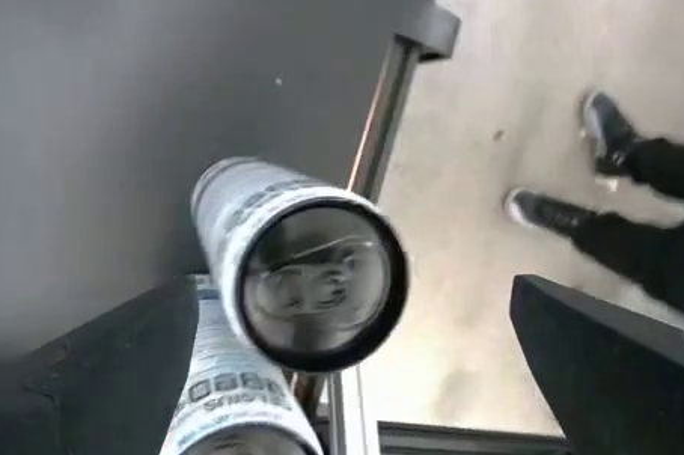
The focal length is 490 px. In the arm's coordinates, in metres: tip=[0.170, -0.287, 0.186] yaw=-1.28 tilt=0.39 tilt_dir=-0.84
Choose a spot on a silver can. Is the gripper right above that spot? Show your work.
Silver can: pixel (300, 244)
Spot straight below the gripper: (291, 250)
Offset right in the picture ≈ 0.003 m
Offset up in the picture ≈ 0.001 m
Picture right, in the arm's axes = (cos(yaw), sin(yaw)) = (cos(-1.28), sin(-1.28)) = (0.287, -0.958)
Picture up, in the arm's axes = (-sin(yaw), cos(yaw)) = (0.958, 0.287)
Move = offset right × picture right + offset up × picture up = 0.003 × (0.287, -0.958) + 0.001 × (0.958, 0.287) = (0.002, -0.003) m
New position = tip + move = (0.170, -0.287) + (0.002, -0.003) = (0.172, -0.290) m
Length of the move = √(0.002² + (-0.003)²) = 0.004 m
Lined up (within 0.02 m)? 0.004 < 0.02, so yes
